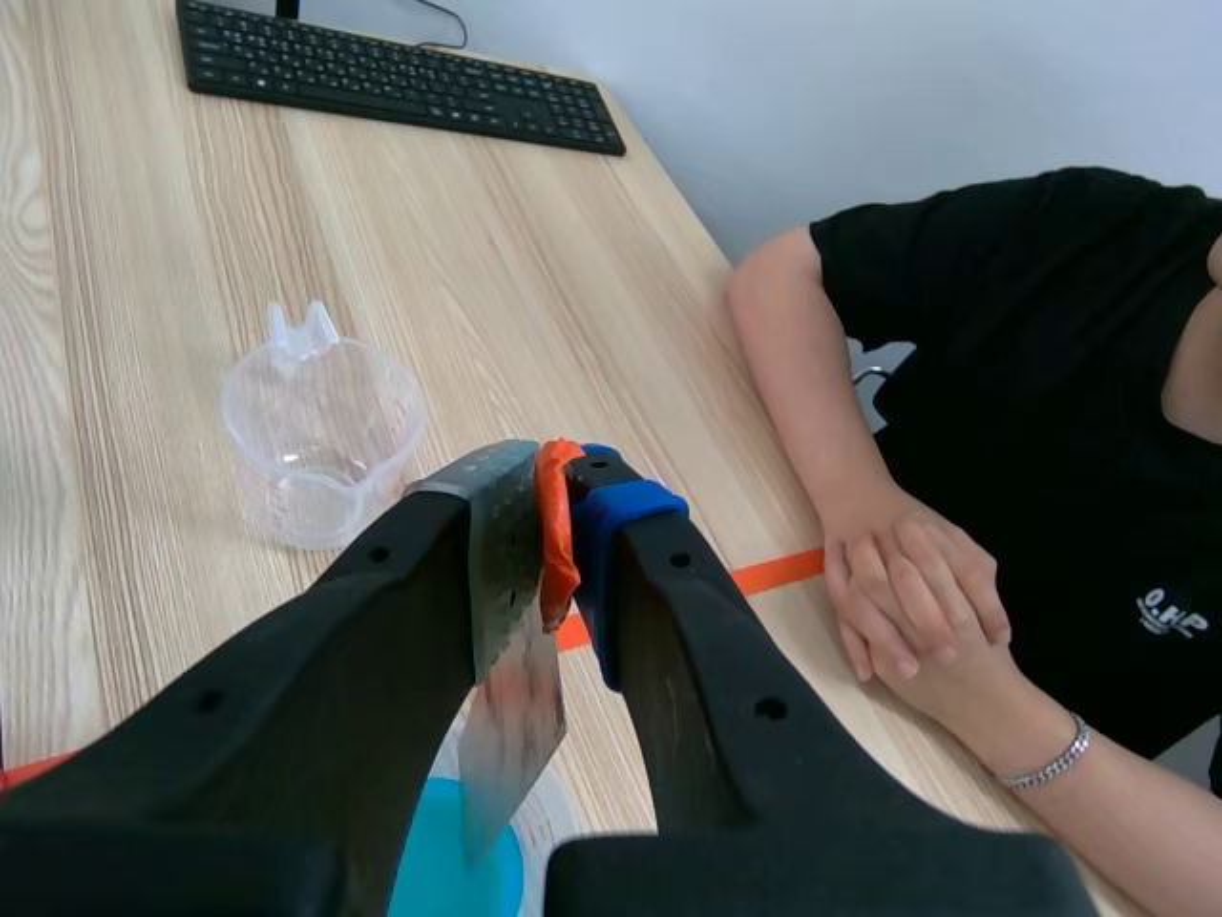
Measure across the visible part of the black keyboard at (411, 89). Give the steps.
True size ≈ 41.0 cm
Endpoints: (181, 43), (617, 132)
Size in pixels = √((617 − 181)² + (132 − 43)²) = 445 px
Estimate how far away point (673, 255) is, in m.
0.732
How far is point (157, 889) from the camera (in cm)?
4.1
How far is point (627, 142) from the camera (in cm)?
83.2
